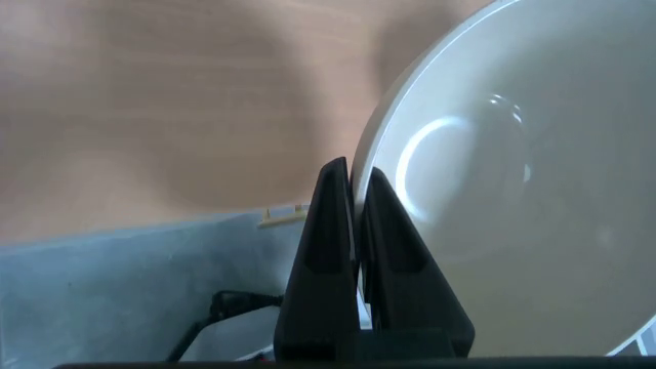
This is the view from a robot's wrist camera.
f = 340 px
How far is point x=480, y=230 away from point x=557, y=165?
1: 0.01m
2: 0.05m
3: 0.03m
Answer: 2
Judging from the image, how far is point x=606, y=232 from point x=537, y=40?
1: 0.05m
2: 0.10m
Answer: 2
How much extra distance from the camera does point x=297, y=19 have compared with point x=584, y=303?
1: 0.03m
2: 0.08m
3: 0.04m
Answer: 2
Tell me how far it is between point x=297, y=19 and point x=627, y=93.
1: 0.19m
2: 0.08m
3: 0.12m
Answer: 1
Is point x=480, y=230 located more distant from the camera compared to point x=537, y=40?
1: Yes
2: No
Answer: 1
